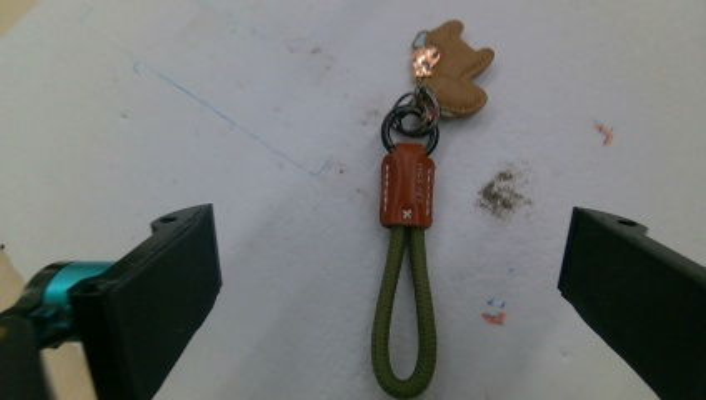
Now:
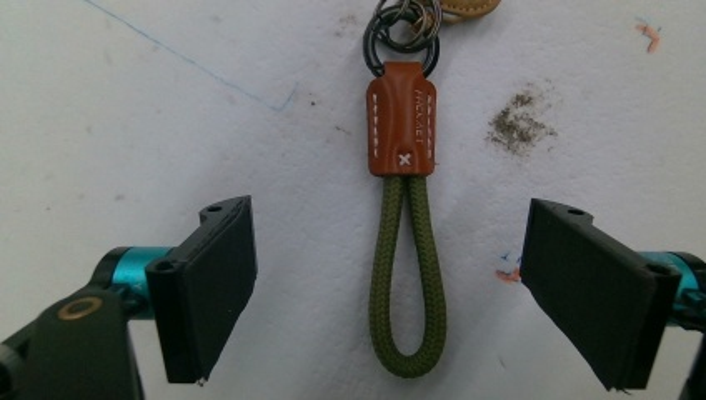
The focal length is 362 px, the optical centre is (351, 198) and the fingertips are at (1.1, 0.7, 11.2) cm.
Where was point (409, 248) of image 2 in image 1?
[408, 288]
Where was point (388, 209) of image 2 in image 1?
[392, 252]
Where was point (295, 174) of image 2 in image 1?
[323, 223]
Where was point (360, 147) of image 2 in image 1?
[374, 205]
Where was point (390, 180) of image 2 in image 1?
[395, 230]
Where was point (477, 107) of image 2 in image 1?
[468, 180]
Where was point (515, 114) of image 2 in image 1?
[499, 186]
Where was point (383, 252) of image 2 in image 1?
[386, 286]
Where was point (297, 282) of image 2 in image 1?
[315, 311]
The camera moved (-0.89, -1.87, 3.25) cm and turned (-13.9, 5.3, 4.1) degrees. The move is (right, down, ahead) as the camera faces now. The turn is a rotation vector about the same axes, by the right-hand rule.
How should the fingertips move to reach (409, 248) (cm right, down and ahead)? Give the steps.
Match in image 1: (408, 288)
Lens distortion: small
Without the rotation = (408, 288) rotated by (13.9, -5.3, -4.1) degrees = (376, 195)
Parallax in y = 195 - 248 = -53 px
Pixels from centre = 195 - 198 = -3 px
Depth = (focal length * move down - pixels from centre * move ahead) / parallax = (362 * (-1.87) - (-3) * 3.25) / (-53) = (-676.94 - (-9.75)) / (-53) = -667.19 / (-53) = 12.6 cm
Right of the camera = (x - centre x) * depth / focal length = (409 - 351) * 12.6 / 362 = 2.0 cm
Down from the camera = (y - centre y) * depth / focal length = (248 - 198) * 12.6 / 362 = 1.7 cm
Offset = (right, down, depth) - fingertips = (2.0, 1.7, 12.6) - (1.1, 0.7, 11.2) = (0.9, 1.0, 1.4) cm
Between the fingers? maybe
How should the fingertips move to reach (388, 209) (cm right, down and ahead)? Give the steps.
Match in image 1: (392, 252)
Lens distortion: small
Without the rotation = (392, 252) rotated by (13.9, -5.3, -4.1) degrees = (359, 162)
Parallax in y = 162 - 209 = -47 px
Pixels from centre = 162 - 198 = -36 px
Depth = (focal length * move down - pixels from centre * move ahead) / parallax = (362 * (-1.87) - (-36) * 3.25) / (-47) = (-676.94 - (-117)) / (-47) = -559.94 / (-47) = 11.9 cm
Right of the camera = (x - centre x) * depth / focal length = (388 - 351) * 11.9 / 362 = 1.2 cm
Down from the camera = (y - centre y) * depth / focal length = (209 - 198) * 11.9 / 362 = 0.4 cm
Offset = (right, down, depth) - fingertips = (1.2, 0.4, 11.9) - (1.1, 0.7, 11.2) = (0.1, -0.3, 0.7) cm
Between the fingers? maybe
